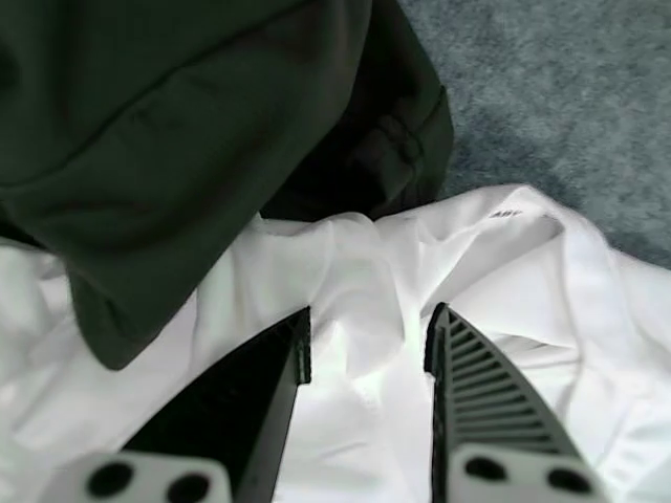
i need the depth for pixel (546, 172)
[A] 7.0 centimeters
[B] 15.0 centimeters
B
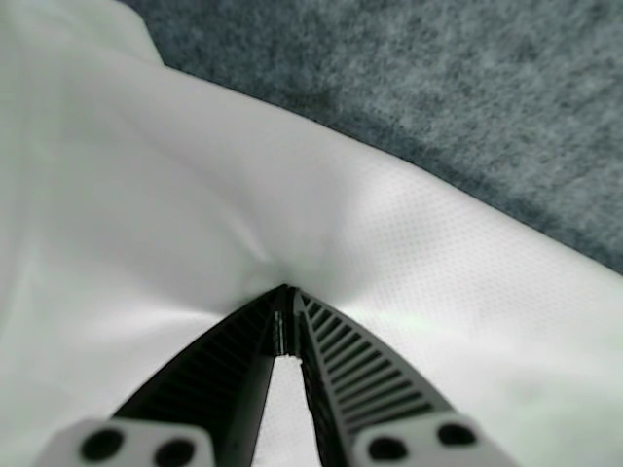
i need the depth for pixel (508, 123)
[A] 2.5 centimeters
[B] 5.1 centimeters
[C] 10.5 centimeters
C
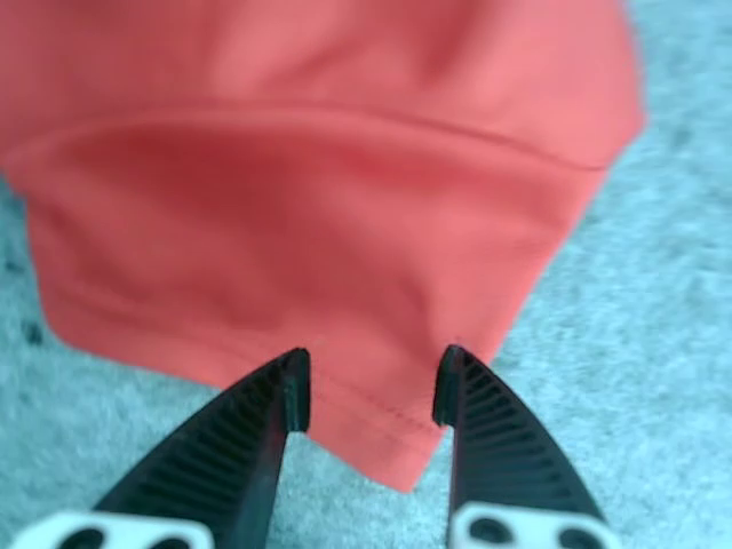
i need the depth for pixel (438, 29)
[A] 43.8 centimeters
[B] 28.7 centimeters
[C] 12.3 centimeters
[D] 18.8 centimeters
C
